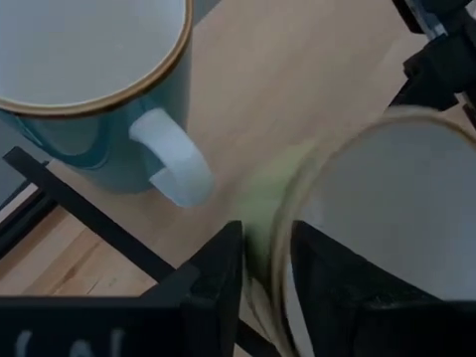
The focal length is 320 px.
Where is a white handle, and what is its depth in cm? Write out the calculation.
Pixel: (183, 180)
Endpoints: (139, 118), (201, 202)
Size in the image = sqrt((201 - 139)**2 + (202 - 118)**2) = 104 px
Physical size ~ 4.3 cm
Depth = focal length * physical size / size in the image = 320 * 4.3 / 104 = 13.2 cm
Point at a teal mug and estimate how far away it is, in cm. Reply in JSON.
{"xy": [79, 78], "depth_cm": 10.5}
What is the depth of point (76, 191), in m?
0.206
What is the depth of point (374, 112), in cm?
25.7
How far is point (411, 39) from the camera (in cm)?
28.8
